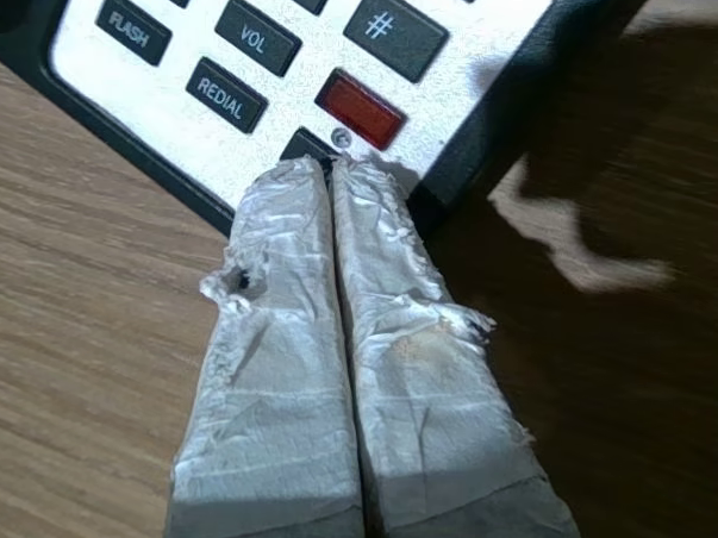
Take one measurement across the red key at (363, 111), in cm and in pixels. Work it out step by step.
Actual size ≈ 1.4 cm
Opposite edges: (325, 84), (395, 135)
Size in pixels = √((395 − 325)² + (135 − 84)²) = 87 px
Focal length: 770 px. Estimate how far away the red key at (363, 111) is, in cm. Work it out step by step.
Distance = focal length × actual size / size in pixels = 770 × 1.4 / 87 = 12.4 cm
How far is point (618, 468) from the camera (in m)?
0.153
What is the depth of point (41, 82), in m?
0.146
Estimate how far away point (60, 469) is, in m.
0.204
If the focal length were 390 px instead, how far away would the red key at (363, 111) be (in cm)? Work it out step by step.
Distance = focal length × actual size / size in pixels = 390 × 1.4 / 87 = 6.3 cm
